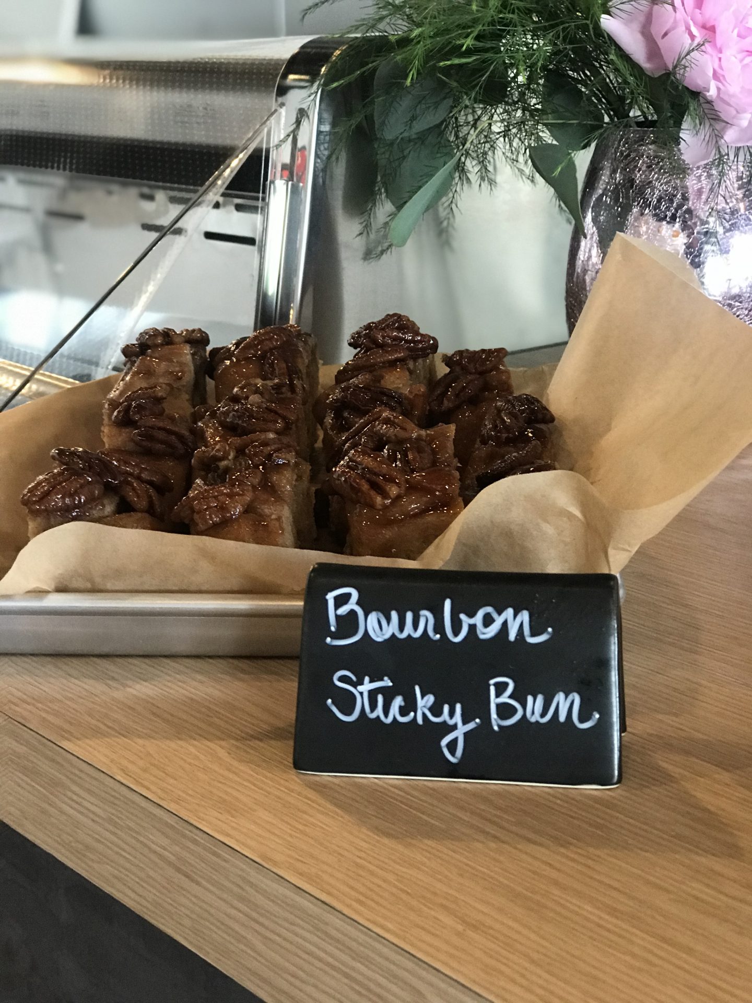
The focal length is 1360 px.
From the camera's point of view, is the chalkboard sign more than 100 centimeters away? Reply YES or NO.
NO
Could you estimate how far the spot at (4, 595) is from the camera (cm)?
58
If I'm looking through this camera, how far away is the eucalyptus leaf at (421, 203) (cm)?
81
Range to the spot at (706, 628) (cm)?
60
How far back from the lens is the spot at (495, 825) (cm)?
50
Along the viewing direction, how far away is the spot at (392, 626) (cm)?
52
